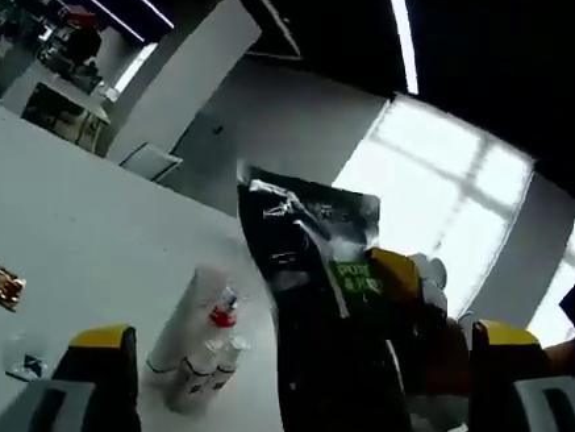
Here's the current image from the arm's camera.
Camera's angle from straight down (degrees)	87 deg
